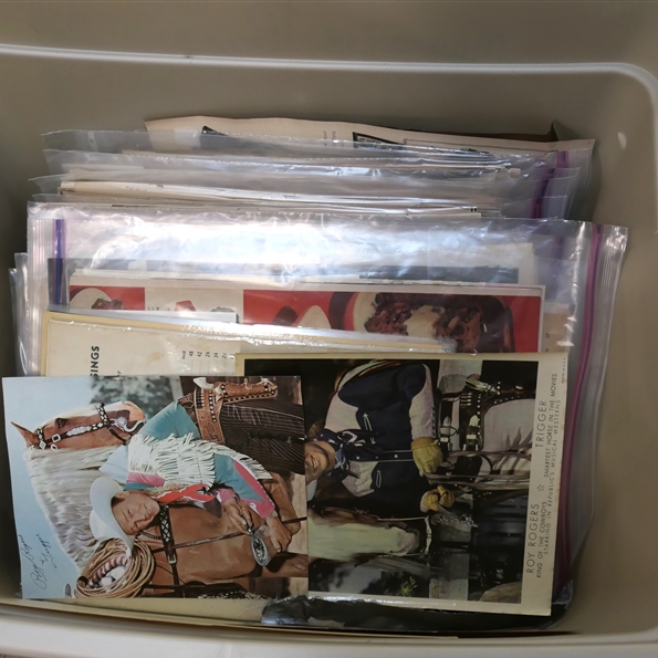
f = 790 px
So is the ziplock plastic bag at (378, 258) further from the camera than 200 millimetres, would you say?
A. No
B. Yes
B

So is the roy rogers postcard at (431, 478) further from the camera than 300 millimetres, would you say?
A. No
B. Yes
B

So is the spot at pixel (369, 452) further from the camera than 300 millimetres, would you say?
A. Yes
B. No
A

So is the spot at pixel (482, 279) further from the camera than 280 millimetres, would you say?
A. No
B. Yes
B

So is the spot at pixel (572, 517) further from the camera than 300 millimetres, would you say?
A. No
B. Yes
B

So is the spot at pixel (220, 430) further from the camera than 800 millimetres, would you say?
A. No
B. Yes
A

